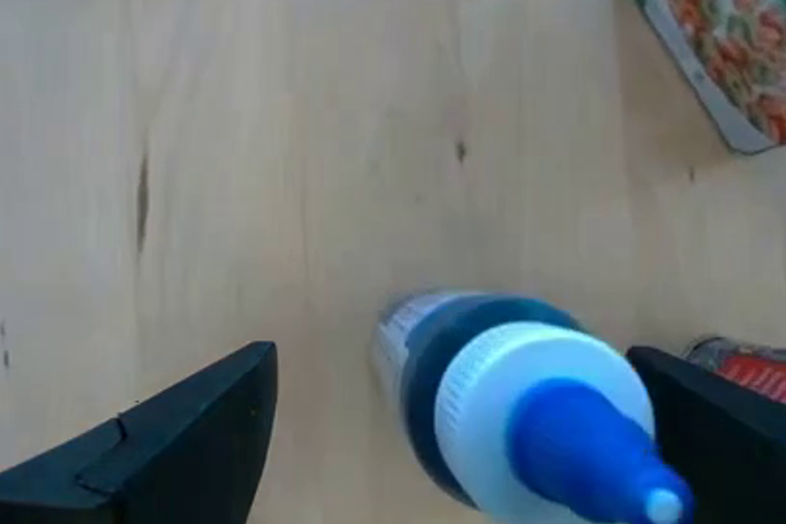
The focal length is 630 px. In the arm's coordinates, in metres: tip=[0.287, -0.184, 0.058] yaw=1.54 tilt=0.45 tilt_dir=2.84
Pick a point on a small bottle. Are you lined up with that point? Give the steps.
Small bottle: at (521, 399)
Where the gripper would land: (448, 371)
Offset right in the picture ≈ 0.002 m
Offset up in the picture ≈ -0.001 m
Picture right, in the arm's axes = (cos(yaw), sin(yaw)) = (cos(1.54), sin(1.54)) = (0.031, 1.000)
Picture up, in the arm's axes = (-sin(yaw), cos(yaw)) = (-1.000, 0.031)
Move = offset right × picture right + offset up × picture up = 0.002 × (0.031, 1.000) + (-0.001) × (-1.000, 0.031) = (0.001, 0.002) m
Goal = tip + move = (0.287, -0.184) + (0.001, 0.002) = (0.288, -0.182) m
Length of the move = √(0.001² + 0.002²) = 0.002 m
Lined up (within 0.02 m)? 0.002 < 0.02, so yes
